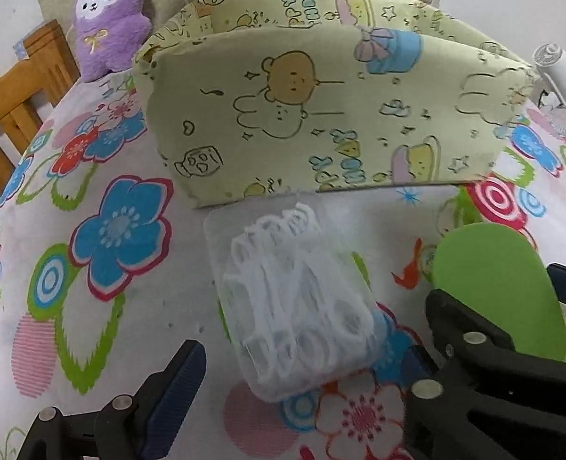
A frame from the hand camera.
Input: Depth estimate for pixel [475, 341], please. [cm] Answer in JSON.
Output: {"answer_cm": 6.5}
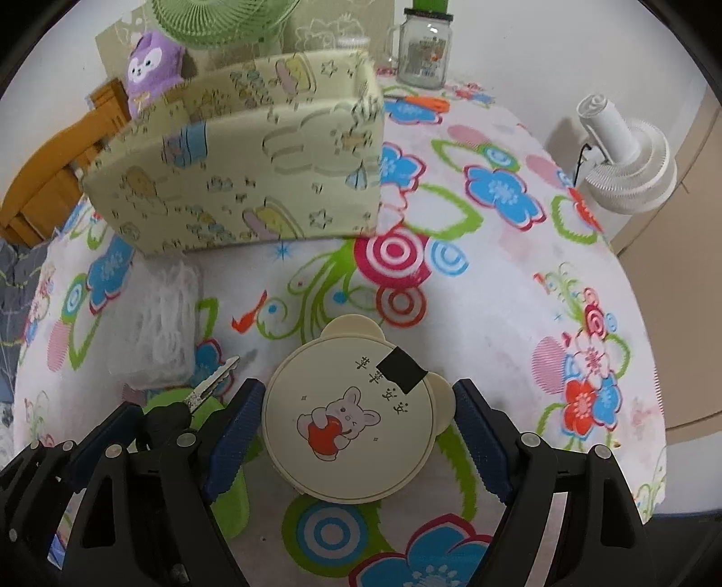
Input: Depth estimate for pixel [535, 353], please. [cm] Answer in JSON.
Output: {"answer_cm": 14.8}
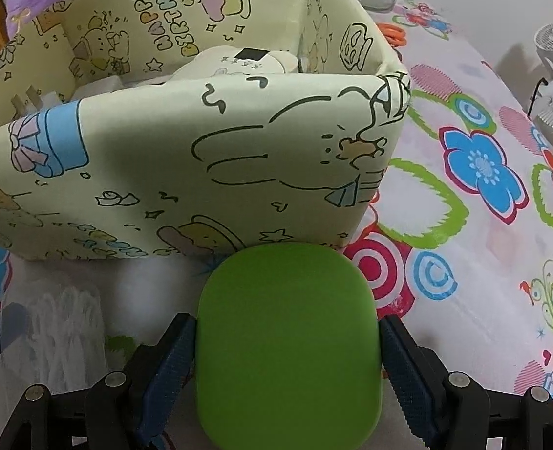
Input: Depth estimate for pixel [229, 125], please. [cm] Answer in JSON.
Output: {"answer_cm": 6.6}
